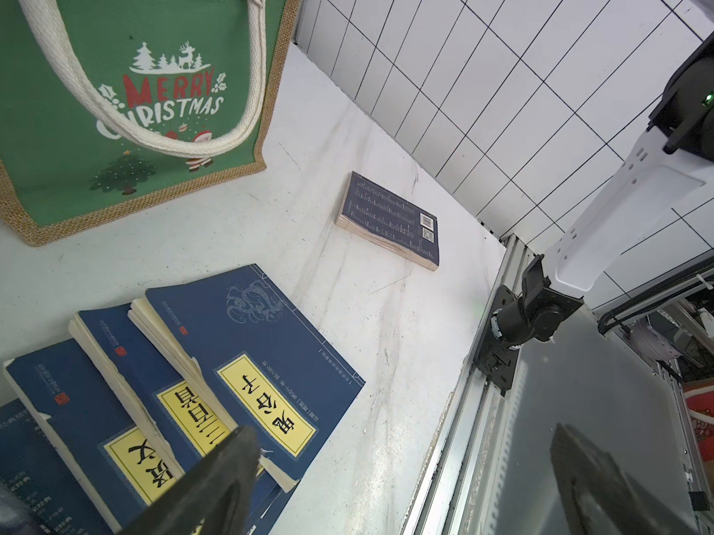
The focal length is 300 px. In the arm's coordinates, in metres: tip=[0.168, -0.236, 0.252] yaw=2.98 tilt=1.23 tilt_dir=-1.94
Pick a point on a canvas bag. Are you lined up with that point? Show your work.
Canvas bag: at (156, 106)
Going straight down, the gripper lands at: (267, 499)
Gap right in the image ≈ -0.177 m
Gap up in the image ≈ 0.240 m
Image right, in the arm's axes = (cos(yaw), sin(yaw)) = (cos(2.98), sin(2.98)) = (-0.987, 0.161)
Image up, in the arm's axes = (-sin(yaw), cos(yaw)) = (-0.161, -0.987)
Move = gap right × image right + gap up × image up = -0.177 × (-0.987, 0.161) + 0.240 × (-0.161, -0.987) = (0.136, -0.265) m
New position = tip + move = (0.168, -0.236) + (0.136, -0.265) = (0.304, -0.501) m
Distance to move = √(0.136² + (-0.265)²) = 0.298 m
Lined up (within 0.02 m)? 0.298 ≥ 0.02, so no
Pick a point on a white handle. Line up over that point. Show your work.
White handle: at (43, 17)
Going straight down, the gripper lands at: (267, 499)
Gap right in the image ≈ -0.193 m
Gap up in the image ≈ 0.170 m
Image right, in the arm's axes = (cos(yaw), sin(yaw)) = (cos(2.98), sin(2.98)) = (-0.987, 0.161)
Image up, in the arm's axes = (-sin(yaw), cos(yaw)) = (-0.161, -0.987)
Move = gap right × image right + gap up × image up = -0.193 × (-0.987, 0.161) + 0.170 × (-0.161, -0.987) = (0.163, -0.199) m
New position = tip + move = (0.168, -0.236) + (0.163, -0.199) = (0.331, -0.435) m
Distance to move = √(0.163² + (-0.199)²) = 0.257 m
Lined up already (within 0.02 m)? 0.257 ≥ 0.02, so no
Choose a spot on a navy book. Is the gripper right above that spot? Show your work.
Navy book: at (376, 214)
Going straight down, the gripper lands at: (267, 499)
Gap right in the image ≈ 0.077 m
Gap up in the image ≈ 0.365 m
Image right, in the arm's axes = (cos(yaw), sin(yaw)) = (cos(2.98), sin(2.98)) = (-0.987, 0.161)
Image up, in the arm's axes = (-sin(yaw), cos(yaw)) = (-0.161, -0.987)
Move = gap right × image right + gap up × image up = 0.077 × (-0.987, 0.161) + 0.365 × (-0.161, -0.987) = (-0.135, -0.348) m
New position = tip + move = (0.168, -0.236) + (-0.135, -0.348) = (0.033, -0.584) m
Distance to move = √((-0.135)² + (-0.348)²) = 0.373 m
Lined up (within 0.02 m)? 0.373 ≥ 0.02, so no
